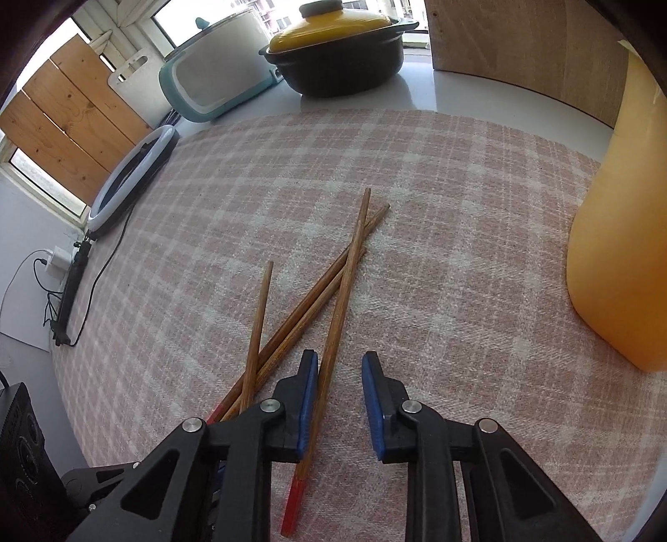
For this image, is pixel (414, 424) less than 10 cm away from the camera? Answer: yep
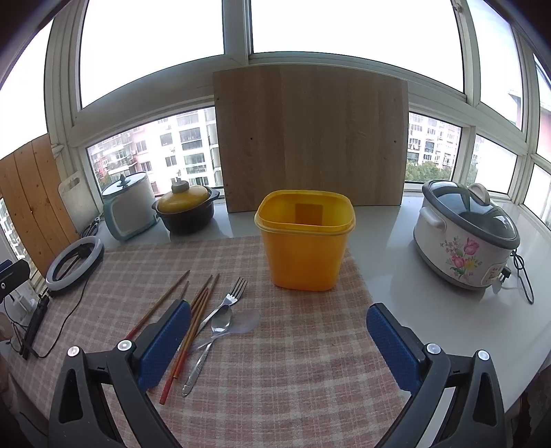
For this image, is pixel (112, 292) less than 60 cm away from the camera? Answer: yep
